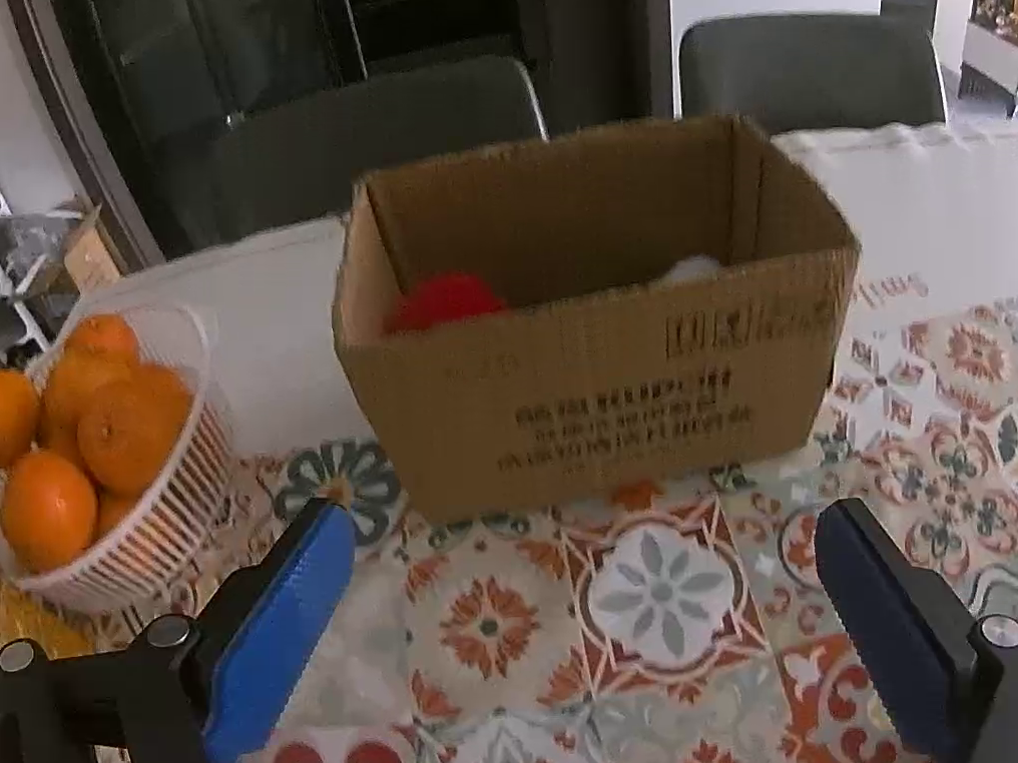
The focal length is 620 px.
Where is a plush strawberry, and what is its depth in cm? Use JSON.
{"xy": [460, 294], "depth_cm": 32.6}
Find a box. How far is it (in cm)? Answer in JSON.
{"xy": [610, 375], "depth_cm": 27.3}
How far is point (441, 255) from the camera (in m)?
0.38
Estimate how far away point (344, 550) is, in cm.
11.2
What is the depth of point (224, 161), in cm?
56.3
